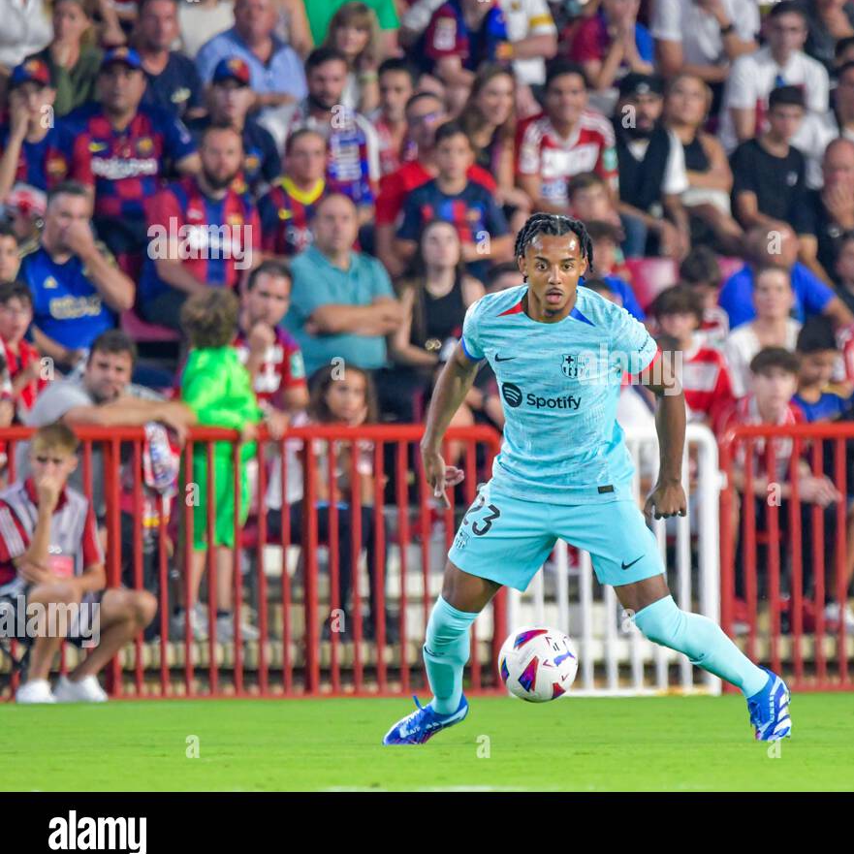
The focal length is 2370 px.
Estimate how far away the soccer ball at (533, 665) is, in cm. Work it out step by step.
Edges: (498, 665), (578, 665)
Actual size ≈ 32.1 cm
Apparent size = 578 - 498 = 80 px
Depth = focal length * actual size / apparent size = 2370 * 32.1 / 80 = 951.0 cm
